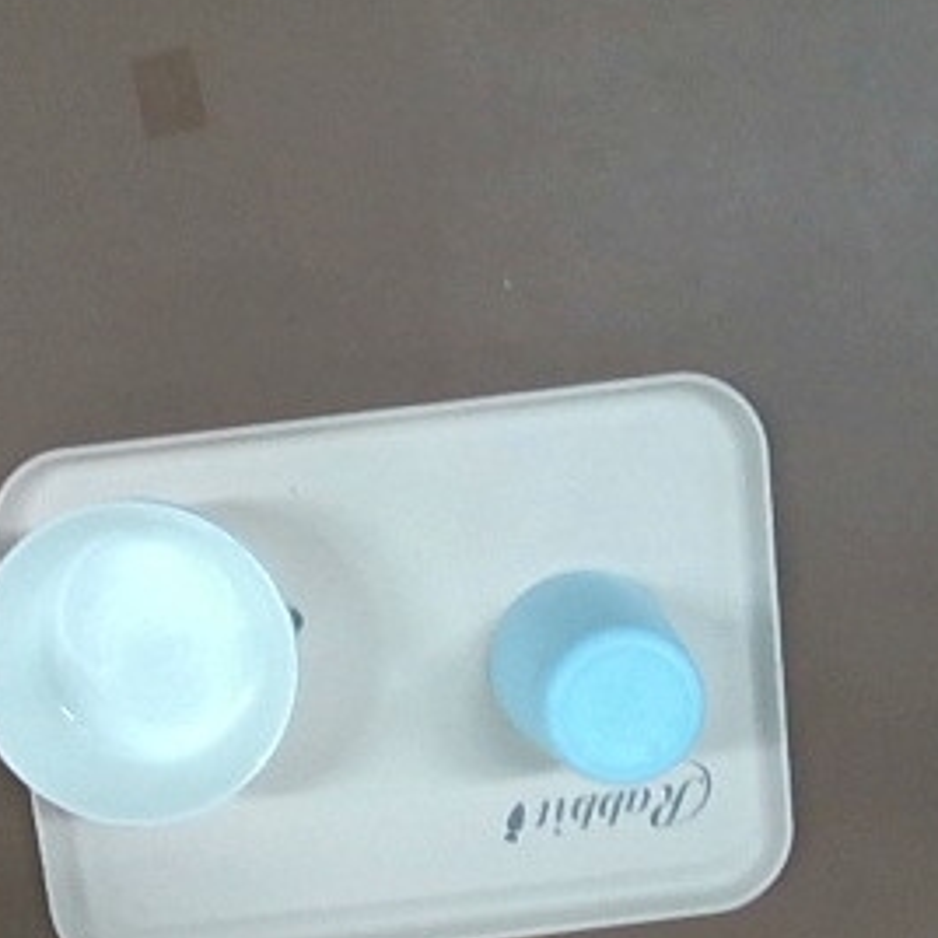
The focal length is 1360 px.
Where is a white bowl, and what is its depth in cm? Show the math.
Pixel: (127, 631)
Endpoints: (133, 502), (133, 824)
Span in pixels = 824 − 502 = 322 px
Real span ≈ 12.0 cm
Depth = focal length × real span ÷ span in pixels = 1360 × 12.0 ÷ 322 = 50.7 cm
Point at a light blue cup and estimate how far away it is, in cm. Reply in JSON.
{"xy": [596, 677], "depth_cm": 45.8}
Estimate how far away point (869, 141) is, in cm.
51.6
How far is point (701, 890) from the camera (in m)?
0.564
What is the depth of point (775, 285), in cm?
52.5
